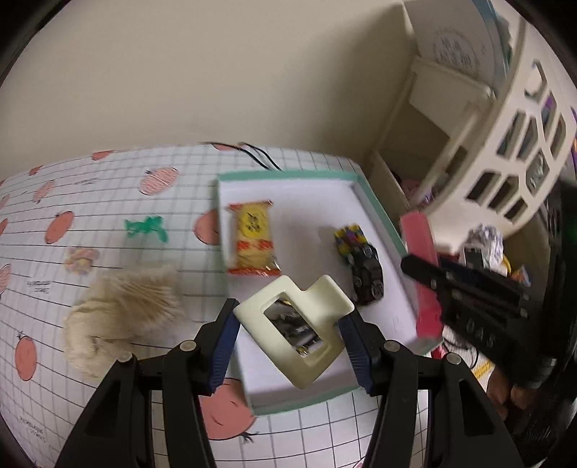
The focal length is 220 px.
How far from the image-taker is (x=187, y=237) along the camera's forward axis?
0.840ft

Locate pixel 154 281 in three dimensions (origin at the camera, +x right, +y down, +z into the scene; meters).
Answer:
(-0.130, 0.033, 0.188)

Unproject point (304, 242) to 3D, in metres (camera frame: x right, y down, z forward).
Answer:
(0.021, -0.007, 0.281)

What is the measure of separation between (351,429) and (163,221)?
0.333m

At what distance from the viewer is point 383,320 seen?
23.8 centimetres

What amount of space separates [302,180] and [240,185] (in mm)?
97

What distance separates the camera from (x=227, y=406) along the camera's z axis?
6.33 inches

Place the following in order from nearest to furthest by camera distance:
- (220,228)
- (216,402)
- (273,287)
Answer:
(273,287) < (216,402) < (220,228)

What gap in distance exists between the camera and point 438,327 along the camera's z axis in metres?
0.136

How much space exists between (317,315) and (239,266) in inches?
5.54

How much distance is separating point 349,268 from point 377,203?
120mm

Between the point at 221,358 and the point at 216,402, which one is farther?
the point at 216,402

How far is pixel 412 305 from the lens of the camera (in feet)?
0.837

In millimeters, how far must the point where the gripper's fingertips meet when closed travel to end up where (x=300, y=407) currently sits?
100

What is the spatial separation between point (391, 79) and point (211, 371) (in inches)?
22.04

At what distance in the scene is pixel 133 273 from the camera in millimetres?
182

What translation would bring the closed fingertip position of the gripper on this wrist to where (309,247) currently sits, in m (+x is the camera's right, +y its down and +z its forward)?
(0.028, -0.035, 0.148)

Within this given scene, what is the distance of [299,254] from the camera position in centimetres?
26.9

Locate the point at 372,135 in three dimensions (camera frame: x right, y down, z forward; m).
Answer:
(0.208, -0.278, 0.466)

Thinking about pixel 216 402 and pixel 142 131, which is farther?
pixel 142 131

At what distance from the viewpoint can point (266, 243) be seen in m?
0.240

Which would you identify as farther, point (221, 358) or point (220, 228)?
point (220, 228)

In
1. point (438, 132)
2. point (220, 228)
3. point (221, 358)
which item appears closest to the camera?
point (221, 358)

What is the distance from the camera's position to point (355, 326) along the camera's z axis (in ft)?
0.293

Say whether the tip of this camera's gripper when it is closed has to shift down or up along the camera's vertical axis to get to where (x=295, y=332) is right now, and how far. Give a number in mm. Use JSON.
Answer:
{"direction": "down", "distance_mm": 42}

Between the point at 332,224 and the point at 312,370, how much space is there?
0.795ft

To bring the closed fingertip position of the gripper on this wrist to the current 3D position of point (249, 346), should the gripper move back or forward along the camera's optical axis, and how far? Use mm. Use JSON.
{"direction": "forward", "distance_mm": 68}
